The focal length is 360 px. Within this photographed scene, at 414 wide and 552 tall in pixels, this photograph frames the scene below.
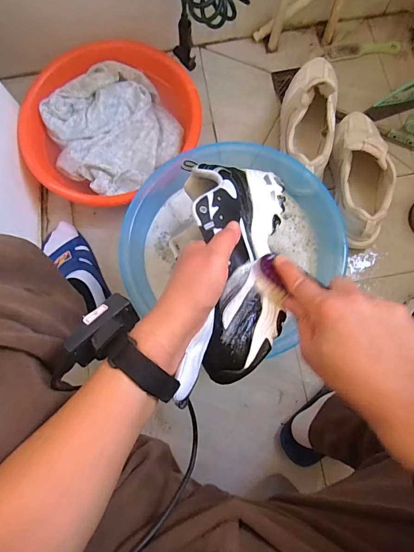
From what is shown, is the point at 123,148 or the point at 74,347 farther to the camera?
the point at 123,148

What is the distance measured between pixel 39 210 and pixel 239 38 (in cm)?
58.6

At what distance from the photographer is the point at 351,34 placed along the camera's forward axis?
823 millimetres

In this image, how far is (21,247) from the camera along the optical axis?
1.611 feet

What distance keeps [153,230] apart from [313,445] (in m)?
0.462

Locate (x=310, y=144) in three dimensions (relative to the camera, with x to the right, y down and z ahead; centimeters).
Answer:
(20.6, -26.2, 71.1)

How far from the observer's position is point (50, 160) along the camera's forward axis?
0.713 m

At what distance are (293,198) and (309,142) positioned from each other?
12.4cm

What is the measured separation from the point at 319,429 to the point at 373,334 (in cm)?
35.0

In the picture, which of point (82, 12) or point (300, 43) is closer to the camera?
point (82, 12)

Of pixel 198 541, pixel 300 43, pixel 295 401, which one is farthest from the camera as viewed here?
pixel 300 43

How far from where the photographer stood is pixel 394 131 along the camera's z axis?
2.390ft

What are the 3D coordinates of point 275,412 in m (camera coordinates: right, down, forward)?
(0.126, 0.250, 0.663)

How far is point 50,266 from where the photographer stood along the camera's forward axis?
1.746ft

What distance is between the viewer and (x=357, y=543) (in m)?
0.322

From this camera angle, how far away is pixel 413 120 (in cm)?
68.9

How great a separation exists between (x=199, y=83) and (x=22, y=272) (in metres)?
0.592

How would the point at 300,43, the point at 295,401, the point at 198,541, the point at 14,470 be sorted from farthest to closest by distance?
the point at 300,43 → the point at 295,401 → the point at 198,541 → the point at 14,470

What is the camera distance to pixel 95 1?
0.680m

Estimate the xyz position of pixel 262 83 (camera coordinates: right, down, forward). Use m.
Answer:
(0.126, -0.438, 0.811)

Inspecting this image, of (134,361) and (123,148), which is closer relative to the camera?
(134,361)

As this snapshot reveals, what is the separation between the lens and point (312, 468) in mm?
641

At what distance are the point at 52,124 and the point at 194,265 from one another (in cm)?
57.2
